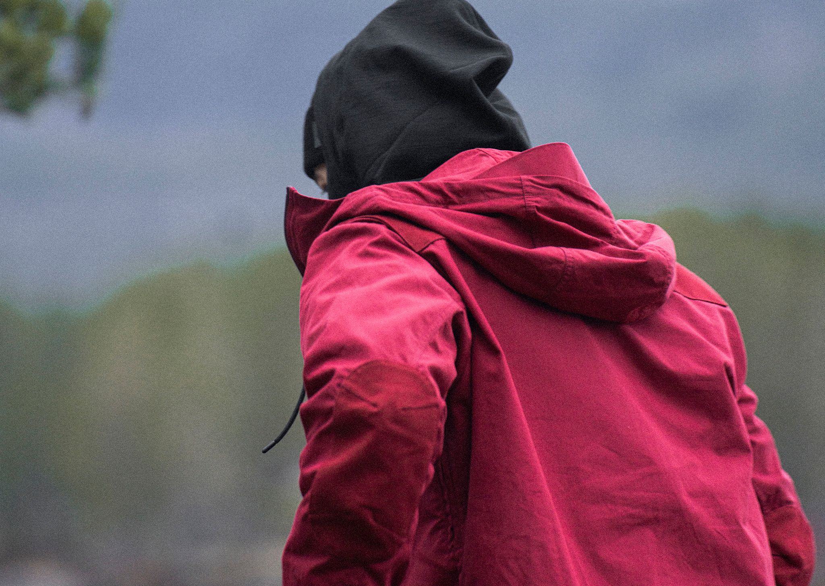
viewer distance to the drawstring cord: 1.32 m.
